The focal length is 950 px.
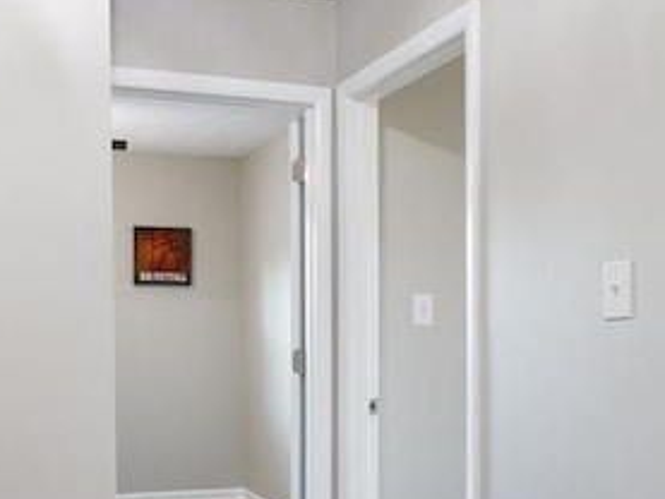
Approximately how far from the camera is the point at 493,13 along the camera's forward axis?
2620 mm

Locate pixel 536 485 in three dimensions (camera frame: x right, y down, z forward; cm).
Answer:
(50, 58, 232)

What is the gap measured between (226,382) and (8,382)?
424 cm

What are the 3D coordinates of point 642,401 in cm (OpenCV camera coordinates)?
(64, 32, 200)

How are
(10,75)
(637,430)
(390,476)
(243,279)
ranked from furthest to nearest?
1. (243,279)
2. (390,476)
3. (10,75)
4. (637,430)

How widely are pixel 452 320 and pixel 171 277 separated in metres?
3.19

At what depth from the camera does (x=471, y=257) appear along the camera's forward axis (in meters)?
2.63

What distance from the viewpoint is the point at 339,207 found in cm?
351

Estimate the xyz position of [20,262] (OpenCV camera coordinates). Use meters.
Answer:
(-0.79, 0.03, 2.36)

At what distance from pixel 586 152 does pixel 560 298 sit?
34cm

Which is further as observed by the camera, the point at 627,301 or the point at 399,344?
the point at 399,344

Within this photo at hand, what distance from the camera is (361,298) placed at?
11.3 feet

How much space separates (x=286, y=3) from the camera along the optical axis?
357cm

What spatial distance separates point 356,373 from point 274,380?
2584mm

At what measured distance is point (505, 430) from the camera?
2458 mm

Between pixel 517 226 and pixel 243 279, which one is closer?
pixel 517 226

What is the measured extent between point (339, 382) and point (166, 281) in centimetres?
322

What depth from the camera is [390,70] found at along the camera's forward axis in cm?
318

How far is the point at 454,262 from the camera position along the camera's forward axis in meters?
3.70

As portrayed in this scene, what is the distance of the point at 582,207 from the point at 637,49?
1.17 ft

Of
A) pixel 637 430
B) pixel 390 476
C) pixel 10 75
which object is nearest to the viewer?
pixel 637 430

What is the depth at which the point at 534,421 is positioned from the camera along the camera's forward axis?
7.71ft

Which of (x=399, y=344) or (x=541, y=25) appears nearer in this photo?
(x=541, y=25)
